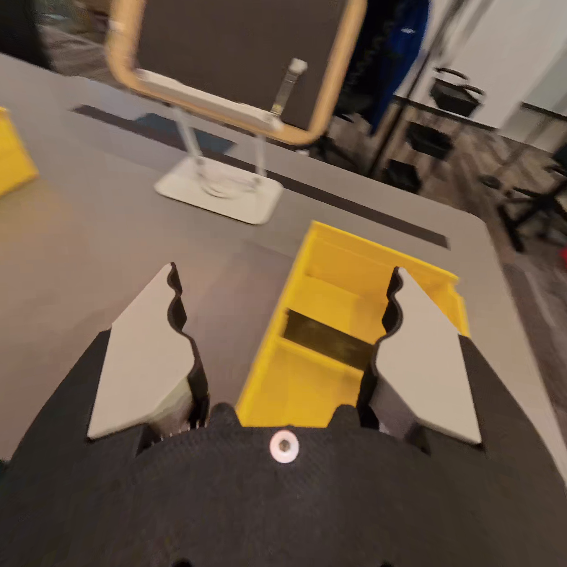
i need the depth for the spot at pixel x=363, y=45
A. 105 cm B. 157 cm
Answer:
B
Relative to the spot at pixel x=70, y=86, how far back does the spot at pixel x=411, y=169 sit?
A. 146 cm B. 219 cm C. 331 cm D. 96 cm
Answer:
A
I wonder if the spot at pixel x=71, y=71 is further away from the camera than the spot at pixel x=501, y=20.
A. No B. Yes
Answer:
A
Say the depth of the spot at pixel x=125, y=26.
A. 54 cm B. 23 cm C. 35 cm
Answer:
C
What's the z-distance of the spot at pixel x=350, y=72 from the camera?
A. 80 cm B. 164 cm
Answer:
B
The spot at pixel x=363, y=45 from the spot at pixel x=411, y=169, distance?
A. 180 cm B. 332 cm C. 98 cm
Answer:
C
